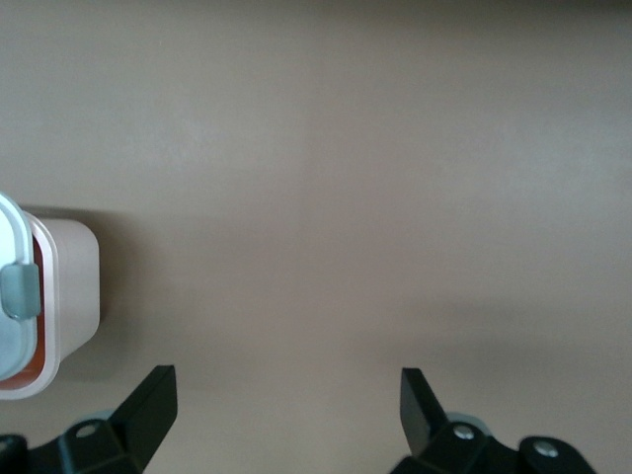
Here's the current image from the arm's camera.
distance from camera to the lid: 40cm
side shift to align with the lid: left: 30cm
